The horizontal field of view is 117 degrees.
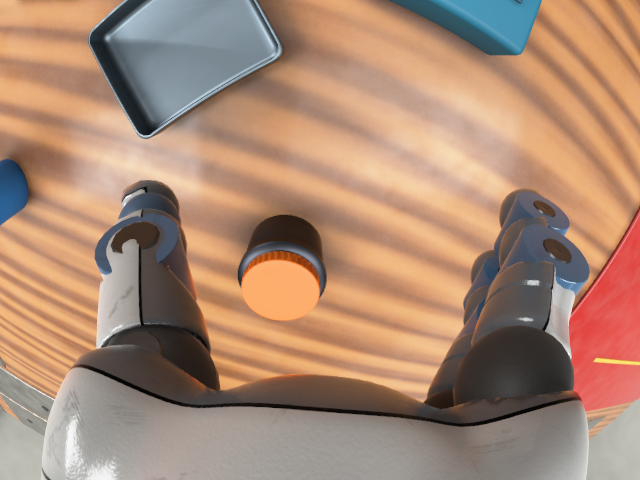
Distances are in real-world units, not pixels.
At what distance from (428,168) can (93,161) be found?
12.24 inches

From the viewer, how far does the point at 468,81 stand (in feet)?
0.707

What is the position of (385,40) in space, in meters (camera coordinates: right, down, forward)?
(0.050, -0.152, 0.201)

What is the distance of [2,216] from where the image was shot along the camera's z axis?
0.206 meters

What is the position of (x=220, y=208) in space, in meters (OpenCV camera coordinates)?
(-0.089, -0.028, 0.269)

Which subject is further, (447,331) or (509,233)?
(447,331)

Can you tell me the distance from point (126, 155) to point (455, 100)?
29.0 centimetres

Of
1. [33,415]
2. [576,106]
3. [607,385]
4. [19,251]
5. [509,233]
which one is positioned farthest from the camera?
[33,415]

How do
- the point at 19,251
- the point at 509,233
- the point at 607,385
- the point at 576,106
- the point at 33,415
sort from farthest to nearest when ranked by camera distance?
the point at 33,415 > the point at 607,385 > the point at 19,251 > the point at 576,106 > the point at 509,233

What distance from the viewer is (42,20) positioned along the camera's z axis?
0.159 metres

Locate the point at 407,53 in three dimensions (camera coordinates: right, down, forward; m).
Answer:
(0.068, -0.144, 0.206)

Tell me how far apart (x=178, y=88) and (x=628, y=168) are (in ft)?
1.642

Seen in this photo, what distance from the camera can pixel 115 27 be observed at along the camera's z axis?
0.576 feet

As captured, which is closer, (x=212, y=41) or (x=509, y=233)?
(x=509, y=233)

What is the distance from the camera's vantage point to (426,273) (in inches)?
12.24

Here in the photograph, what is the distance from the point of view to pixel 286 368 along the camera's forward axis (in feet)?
1.257

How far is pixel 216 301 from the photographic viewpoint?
32.3 cm

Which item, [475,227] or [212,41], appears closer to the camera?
[212,41]

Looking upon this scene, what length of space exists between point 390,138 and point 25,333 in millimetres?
657

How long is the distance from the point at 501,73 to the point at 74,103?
1.259 ft

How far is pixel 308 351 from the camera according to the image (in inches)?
14.40

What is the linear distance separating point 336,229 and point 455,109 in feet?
0.491

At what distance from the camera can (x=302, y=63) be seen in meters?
0.210
